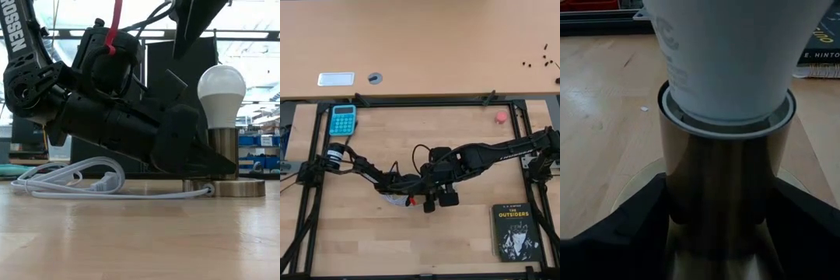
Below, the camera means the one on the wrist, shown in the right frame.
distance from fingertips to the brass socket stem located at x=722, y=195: 0.033m
